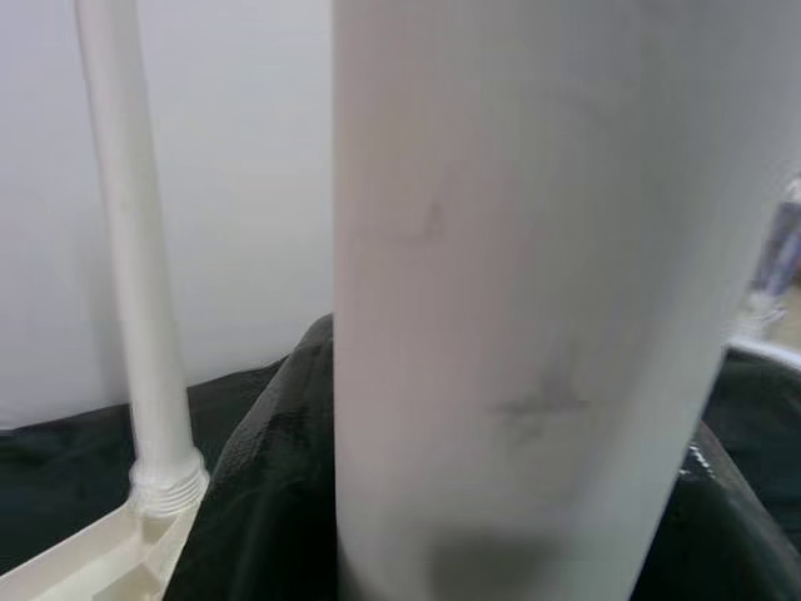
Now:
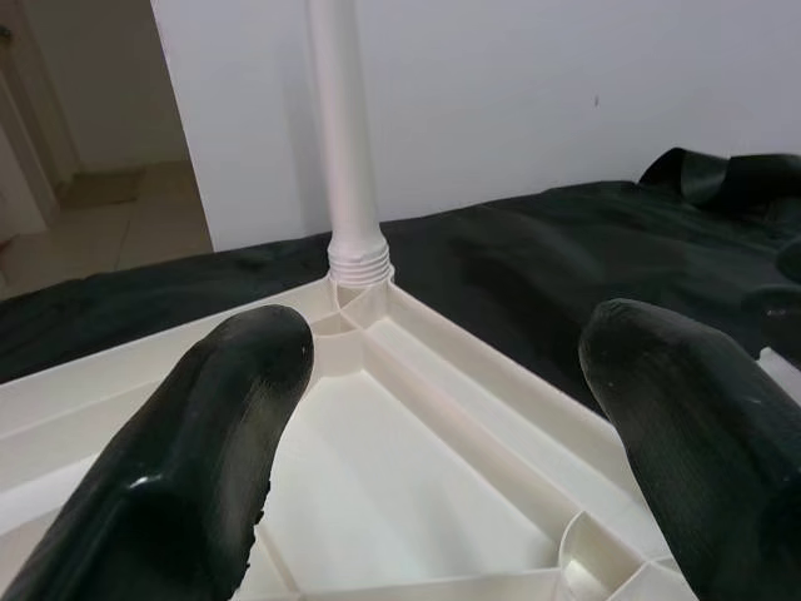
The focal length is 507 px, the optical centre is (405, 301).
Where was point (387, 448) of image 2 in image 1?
out of view
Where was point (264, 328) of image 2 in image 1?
on the gripper
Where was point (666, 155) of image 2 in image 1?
hidden
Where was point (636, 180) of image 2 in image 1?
hidden
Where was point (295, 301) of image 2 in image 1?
[92, 542]
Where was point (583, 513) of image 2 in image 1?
out of view
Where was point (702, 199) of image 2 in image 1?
hidden
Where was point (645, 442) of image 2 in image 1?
on the gripper
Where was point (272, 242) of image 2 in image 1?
[59, 414]
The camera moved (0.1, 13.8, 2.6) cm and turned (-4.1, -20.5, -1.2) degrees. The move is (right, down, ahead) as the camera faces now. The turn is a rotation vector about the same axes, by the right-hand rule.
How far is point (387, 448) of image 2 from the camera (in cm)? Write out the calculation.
Same point in image 1: out of view, so can't triangulate
Estimated depth ≈ 29.9 cm
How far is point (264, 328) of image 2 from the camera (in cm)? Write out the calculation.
Same point in image 1: it moves with the camera, so can't triangulate
Estimated depth ≈ 8.6 cm
